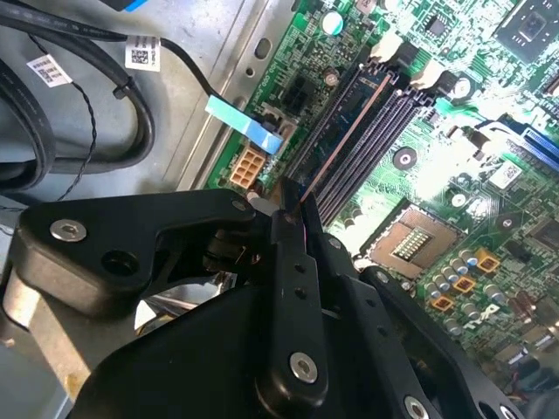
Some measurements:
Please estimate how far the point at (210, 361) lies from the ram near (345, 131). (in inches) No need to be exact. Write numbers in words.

Five inches

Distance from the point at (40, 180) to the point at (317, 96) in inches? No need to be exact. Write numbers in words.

Five inches

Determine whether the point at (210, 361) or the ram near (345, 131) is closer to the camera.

The point at (210, 361)

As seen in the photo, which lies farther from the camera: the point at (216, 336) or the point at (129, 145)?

The point at (129, 145)

